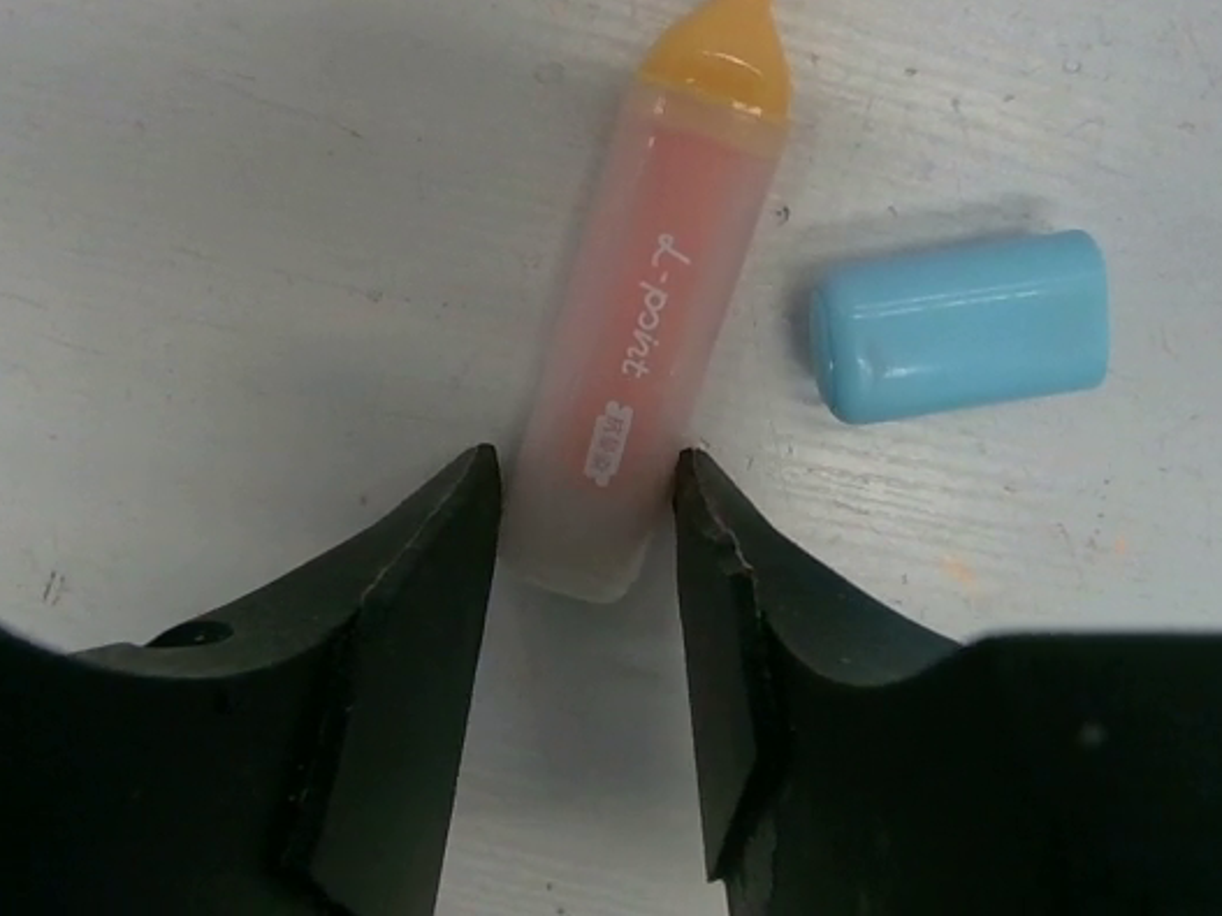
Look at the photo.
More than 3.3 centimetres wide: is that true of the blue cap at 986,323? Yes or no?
No.
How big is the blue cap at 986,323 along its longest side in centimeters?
4.1
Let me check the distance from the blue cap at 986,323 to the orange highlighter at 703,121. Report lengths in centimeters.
4.8
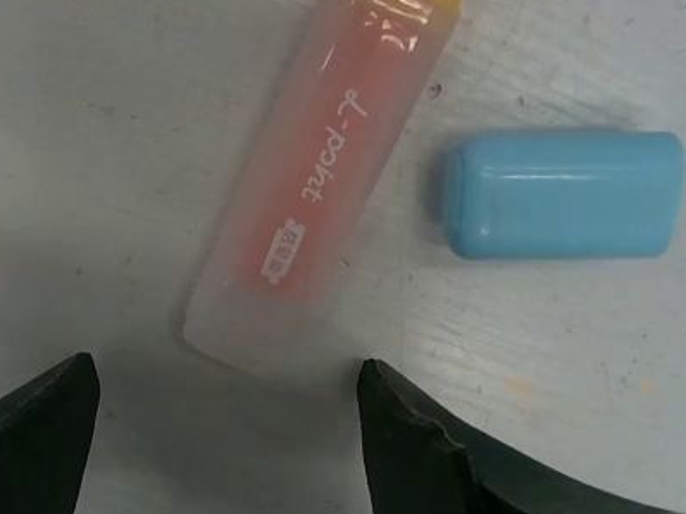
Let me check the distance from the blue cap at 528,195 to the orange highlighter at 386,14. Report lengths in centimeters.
4.0
